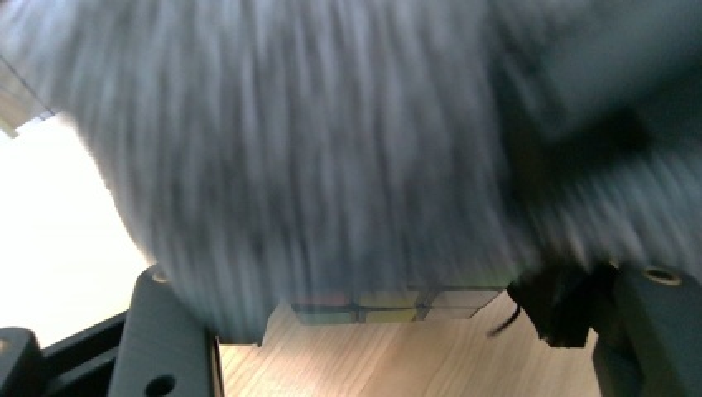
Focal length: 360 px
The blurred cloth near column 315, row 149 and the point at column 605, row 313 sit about 6.3 cm from each other.
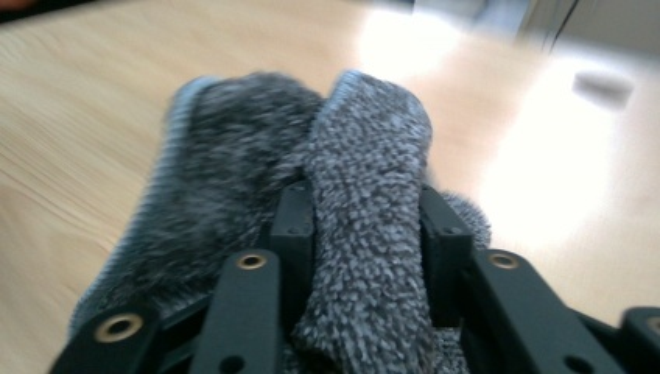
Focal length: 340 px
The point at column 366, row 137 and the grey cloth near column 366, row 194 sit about 1.7 cm from each other.
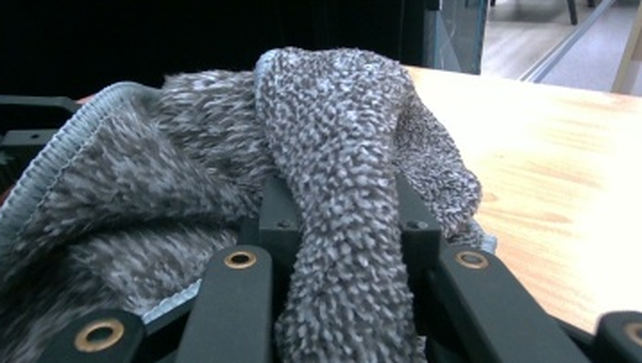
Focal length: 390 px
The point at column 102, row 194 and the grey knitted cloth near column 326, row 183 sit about 5.3 cm from each other.
